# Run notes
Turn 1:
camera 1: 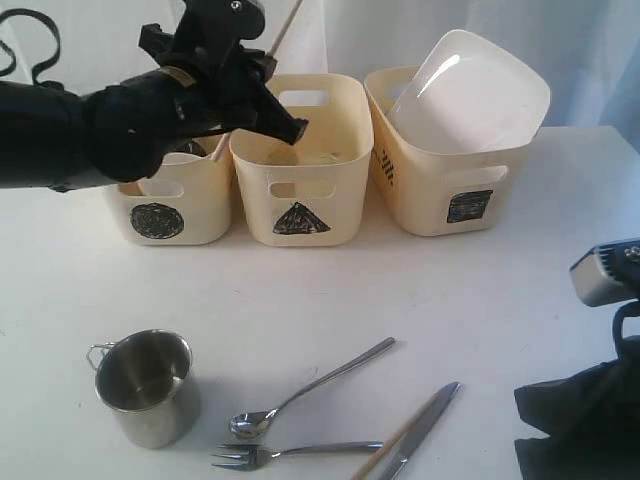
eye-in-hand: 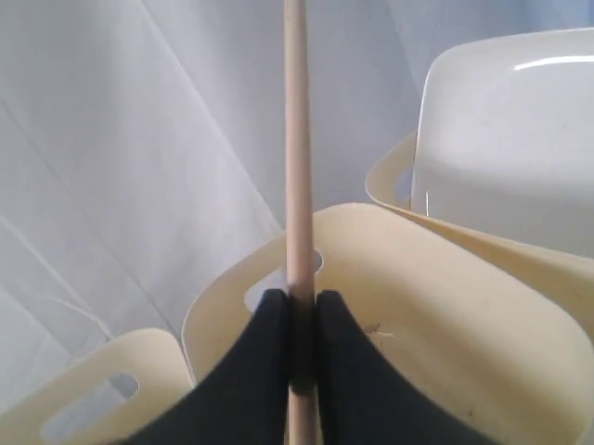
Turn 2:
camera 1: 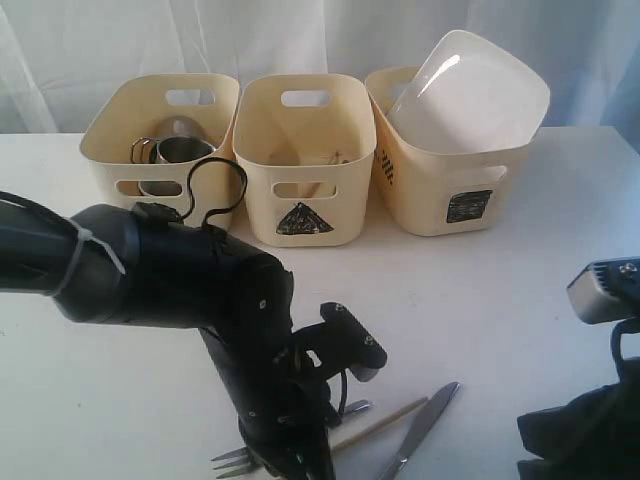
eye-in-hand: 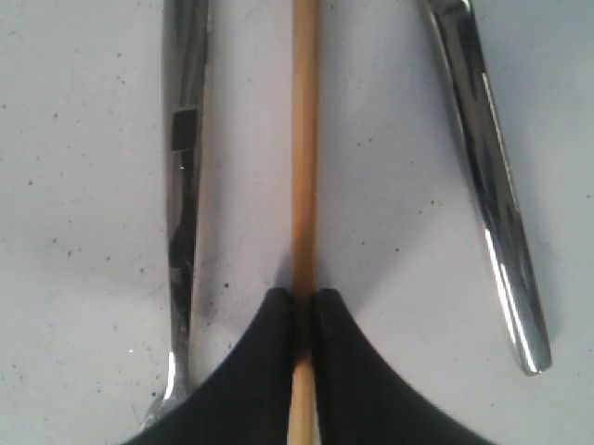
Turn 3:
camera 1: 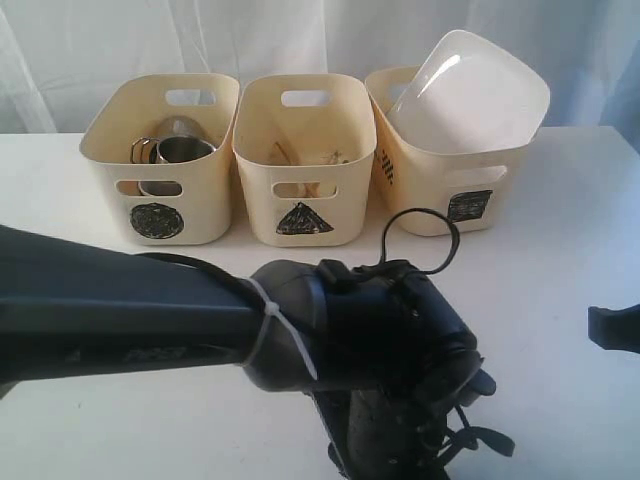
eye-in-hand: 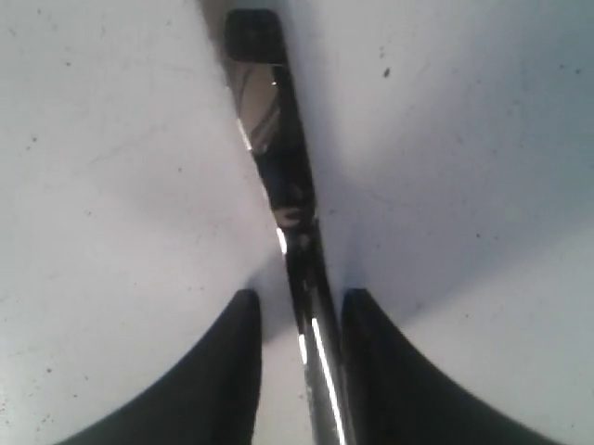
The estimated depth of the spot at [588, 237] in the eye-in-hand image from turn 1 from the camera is 13.8 in.
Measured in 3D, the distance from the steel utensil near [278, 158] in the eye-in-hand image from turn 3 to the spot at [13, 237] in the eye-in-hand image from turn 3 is 2.7 in.
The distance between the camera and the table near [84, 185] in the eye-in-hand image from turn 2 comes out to 3.8 in.
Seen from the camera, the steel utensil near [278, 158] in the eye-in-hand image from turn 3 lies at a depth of 4.1 in.
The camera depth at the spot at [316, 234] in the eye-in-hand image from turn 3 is 4.4 in.
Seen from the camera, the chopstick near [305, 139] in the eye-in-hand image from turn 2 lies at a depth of 4.0 in.
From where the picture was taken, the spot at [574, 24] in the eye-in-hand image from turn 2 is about 4.0 in away.
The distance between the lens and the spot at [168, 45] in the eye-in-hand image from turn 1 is 17.0 in.
